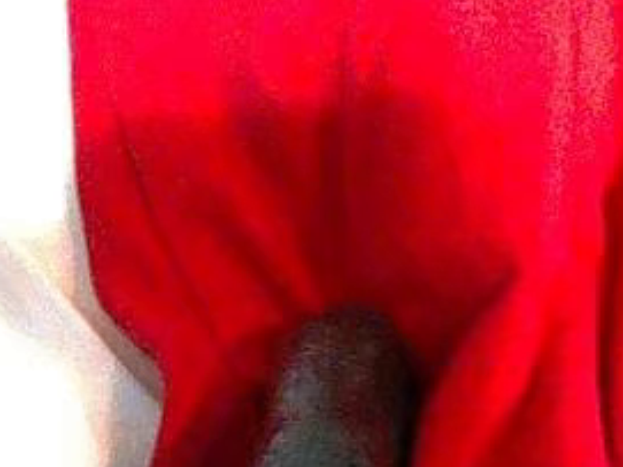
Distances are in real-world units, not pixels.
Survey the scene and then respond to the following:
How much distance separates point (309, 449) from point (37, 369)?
0.056 m

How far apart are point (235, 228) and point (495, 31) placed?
0.037 m

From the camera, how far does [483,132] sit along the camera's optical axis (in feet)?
0.272

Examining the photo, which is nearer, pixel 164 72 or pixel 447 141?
pixel 447 141

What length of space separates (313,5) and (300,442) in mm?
54

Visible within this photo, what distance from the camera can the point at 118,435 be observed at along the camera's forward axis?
10.7 cm

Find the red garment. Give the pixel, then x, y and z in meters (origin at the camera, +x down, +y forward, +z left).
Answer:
[477,51], at (-0.017, 0.086, -0.015)

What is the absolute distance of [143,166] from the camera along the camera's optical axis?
0.113 meters

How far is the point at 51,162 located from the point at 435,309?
62mm

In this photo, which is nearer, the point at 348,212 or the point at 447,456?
the point at 447,456

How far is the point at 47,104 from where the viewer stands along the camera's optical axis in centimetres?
12.9

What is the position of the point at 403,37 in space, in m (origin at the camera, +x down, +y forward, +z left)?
(-0.018, 0.089, -0.009)

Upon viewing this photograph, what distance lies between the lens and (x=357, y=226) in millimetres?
94

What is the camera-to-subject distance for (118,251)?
113 mm

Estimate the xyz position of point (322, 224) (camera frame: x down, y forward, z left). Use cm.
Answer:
(-0.1, 10.0, -0.1)

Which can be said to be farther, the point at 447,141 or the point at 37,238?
the point at 37,238

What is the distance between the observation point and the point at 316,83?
0.102 metres

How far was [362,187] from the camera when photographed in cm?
9.3
